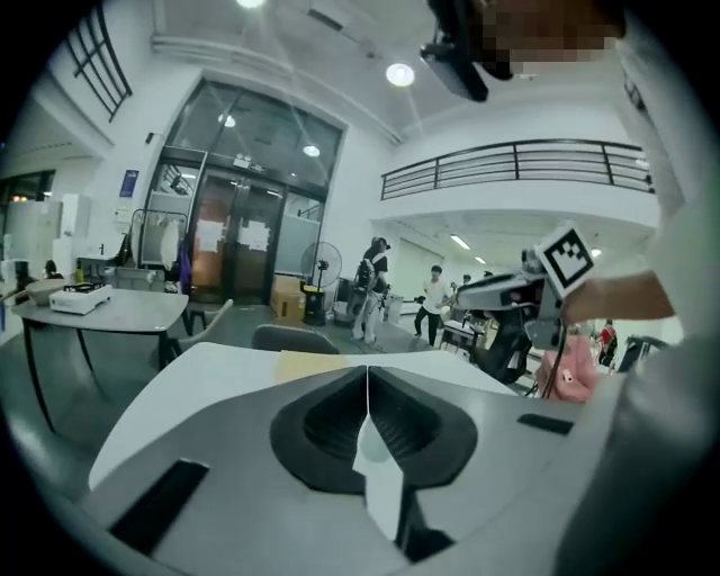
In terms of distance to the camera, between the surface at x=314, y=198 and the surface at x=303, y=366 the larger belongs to the surface at x=314, y=198.
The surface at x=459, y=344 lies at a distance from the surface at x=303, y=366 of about 2.67m.
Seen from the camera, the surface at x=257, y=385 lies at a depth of 0.38m.
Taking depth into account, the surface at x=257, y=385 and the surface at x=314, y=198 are 3.81m apart.
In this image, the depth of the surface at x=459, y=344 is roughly 2.41m.
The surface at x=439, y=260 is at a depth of 5.16m.
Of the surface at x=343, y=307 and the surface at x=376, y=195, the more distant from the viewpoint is the surface at x=376, y=195.
